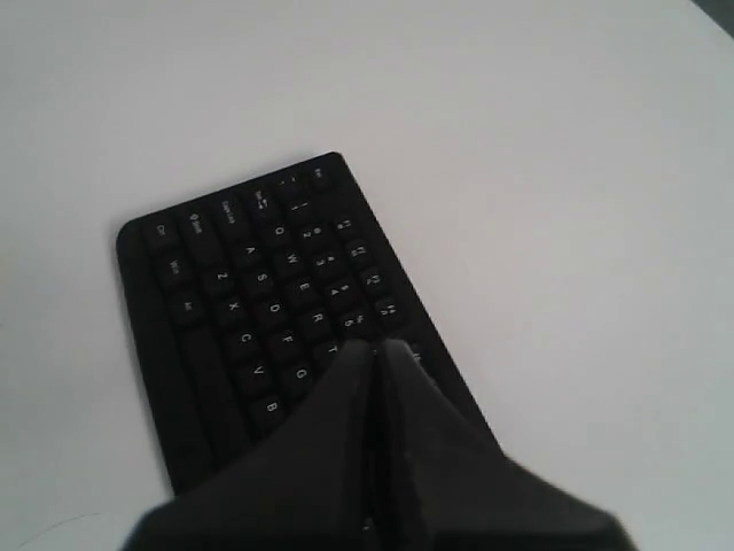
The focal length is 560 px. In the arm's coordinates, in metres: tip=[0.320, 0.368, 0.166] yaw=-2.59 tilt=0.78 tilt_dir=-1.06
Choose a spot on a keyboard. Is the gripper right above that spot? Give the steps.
Keyboard: at (250, 278)
Going straight down, the gripper lands at: (345, 469)
Offset right in the picture ~ -0.055 m
Offset up in the picture ~ 0.095 m
Picture right, in the arm's axes = (cos(yaw), sin(yaw)) = (cos(-2.59), sin(-2.59)) = (-0.852, -0.524)
Picture up, in the arm's axes = (-sin(yaw), cos(yaw)) = (0.524, -0.852)
Move = offset right * picture right + offset up * picture up = -0.055 * (-0.852, -0.524) + 0.095 * (0.524, -0.852) = (0.097, -0.052) m
New position = tip + move = (0.320, 0.368) + (0.097, -0.052) = (0.417, 0.316) m
Distance to move = sqrt(0.097**2 + (-0.052)**2) = 0.110 m
Lined up (within 0.02 m)? 0.110 >= 0.02, so no
